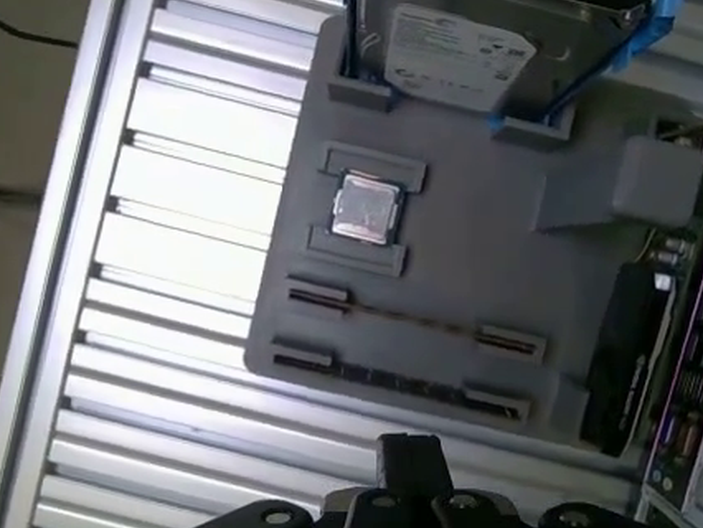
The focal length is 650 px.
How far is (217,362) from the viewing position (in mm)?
378

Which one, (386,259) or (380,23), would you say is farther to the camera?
(386,259)

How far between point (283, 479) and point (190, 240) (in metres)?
0.149

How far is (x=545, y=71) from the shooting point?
0.277 meters

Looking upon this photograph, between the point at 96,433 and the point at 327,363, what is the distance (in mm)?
148

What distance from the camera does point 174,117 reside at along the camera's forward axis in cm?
37.4

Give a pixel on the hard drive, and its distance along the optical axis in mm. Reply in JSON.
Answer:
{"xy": [494, 40], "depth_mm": 257}

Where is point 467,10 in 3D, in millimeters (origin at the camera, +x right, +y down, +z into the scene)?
(43, -92, 239)

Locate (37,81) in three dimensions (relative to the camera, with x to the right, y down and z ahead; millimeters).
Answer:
(-557, -323, 1166)

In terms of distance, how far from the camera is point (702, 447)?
319 mm

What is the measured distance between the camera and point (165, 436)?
0.379 metres

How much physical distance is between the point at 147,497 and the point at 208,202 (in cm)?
17.7

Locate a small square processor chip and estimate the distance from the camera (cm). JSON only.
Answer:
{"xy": [365, 210], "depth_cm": 35.5}

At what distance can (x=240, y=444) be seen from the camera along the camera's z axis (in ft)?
1.243

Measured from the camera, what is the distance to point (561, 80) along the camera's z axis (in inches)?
11.10

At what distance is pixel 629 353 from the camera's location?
0.302m

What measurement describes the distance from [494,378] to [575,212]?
114 mm

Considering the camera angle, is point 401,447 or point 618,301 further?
point 618,301

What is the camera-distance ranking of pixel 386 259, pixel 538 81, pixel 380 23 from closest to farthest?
pixel 380 23
pixel 538 81
pixel 386 259

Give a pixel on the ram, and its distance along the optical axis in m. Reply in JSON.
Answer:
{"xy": [403, 381], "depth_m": 0.367}
